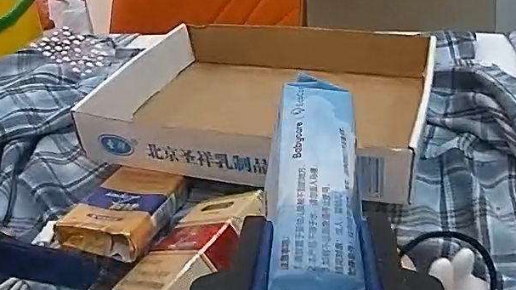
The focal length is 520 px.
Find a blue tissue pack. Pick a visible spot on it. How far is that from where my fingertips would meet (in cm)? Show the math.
Where the fingertips would meet: at (319, 239), depth ≈ 12.9 cm
Blue tissue pack: at (313, 188), depth ≈ 11.9 cm
Forward = object depth - fingertip depth = 11.9 - 12.9 = -1.0 cm
Right of the fingertips ≈ -0.1 cm
Down from the fingertips ≈ -1.5 cm
Distance = √(forward² + right² + down²) = √((-1.0)² + (-0.1)² + (-1.5)²) = 1.8 cm
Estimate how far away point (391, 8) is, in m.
1.198
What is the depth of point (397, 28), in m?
1.222
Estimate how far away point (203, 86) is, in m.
0.467
